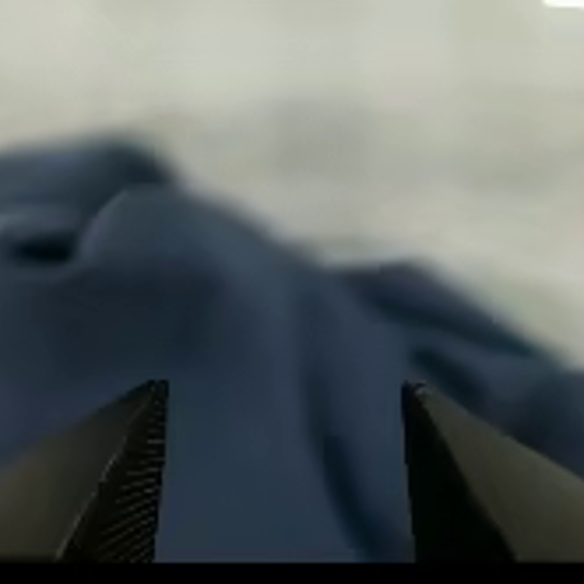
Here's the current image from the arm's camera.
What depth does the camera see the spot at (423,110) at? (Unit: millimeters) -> Maybe 359 mm.
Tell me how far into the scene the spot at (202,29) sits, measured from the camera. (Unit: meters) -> Approximately 0.361 m.
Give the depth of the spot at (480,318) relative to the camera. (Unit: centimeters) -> Estimated at 33.3 cm.
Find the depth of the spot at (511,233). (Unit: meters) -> Its depth is about 0.349 m.
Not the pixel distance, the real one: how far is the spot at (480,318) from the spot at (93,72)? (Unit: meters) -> They're about 0.189 m apart.
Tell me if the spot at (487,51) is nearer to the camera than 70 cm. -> yes
